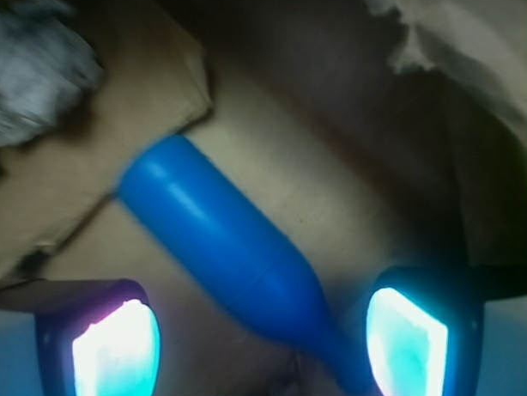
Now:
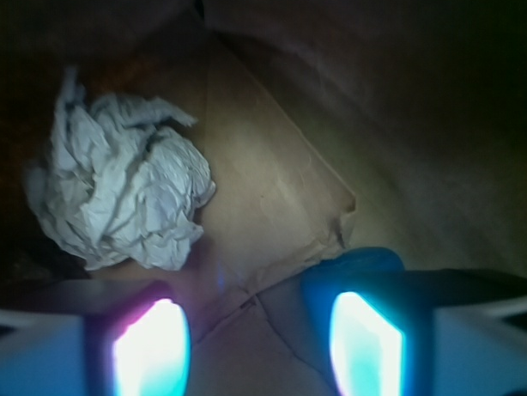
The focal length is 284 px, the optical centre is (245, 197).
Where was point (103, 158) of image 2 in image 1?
out of view
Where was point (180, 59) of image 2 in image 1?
out of view
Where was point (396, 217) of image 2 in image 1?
[255, 69]
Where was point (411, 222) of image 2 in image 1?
[270, 73]
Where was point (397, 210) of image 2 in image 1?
[255, 63]
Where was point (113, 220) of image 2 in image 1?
out of view
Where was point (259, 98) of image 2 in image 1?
out of view
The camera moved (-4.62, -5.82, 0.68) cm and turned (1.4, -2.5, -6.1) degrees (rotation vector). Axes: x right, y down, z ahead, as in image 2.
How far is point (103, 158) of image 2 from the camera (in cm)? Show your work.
Same point in image 1: out of view, so can't triangulate
Estimated depth: about 8.5 cm
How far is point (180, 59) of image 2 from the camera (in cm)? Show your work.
Same point in image 1: out of view, so can't triangulate
Estimated depth: about 11.9 cm
